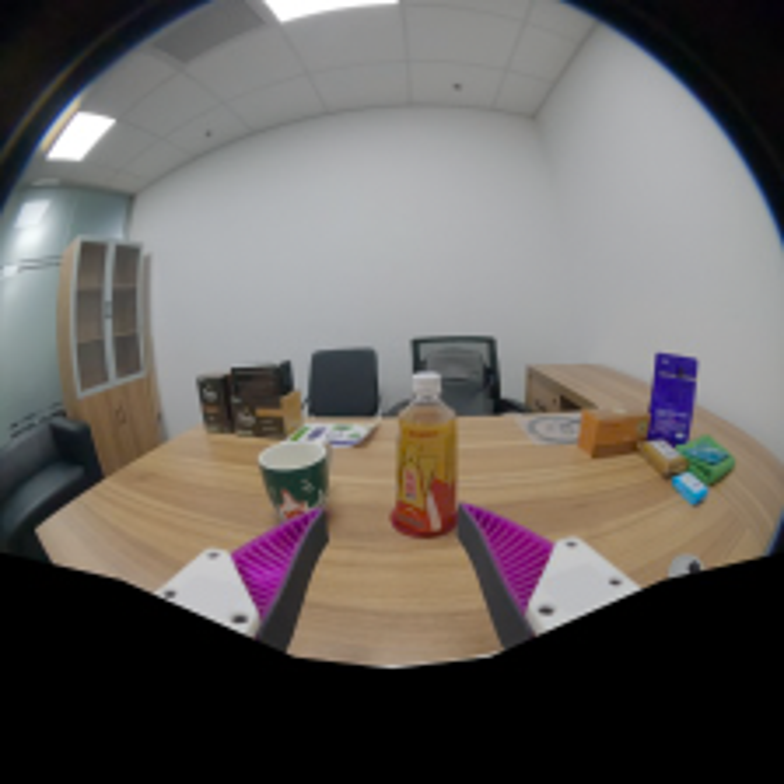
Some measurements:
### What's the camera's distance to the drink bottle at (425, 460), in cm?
approx. 31.9 centimeters

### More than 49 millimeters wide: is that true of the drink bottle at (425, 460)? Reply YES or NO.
YES

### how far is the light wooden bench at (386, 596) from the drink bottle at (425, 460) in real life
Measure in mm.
approx. 150 millimeters

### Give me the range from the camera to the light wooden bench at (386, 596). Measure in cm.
approx. 24.5 centimeters

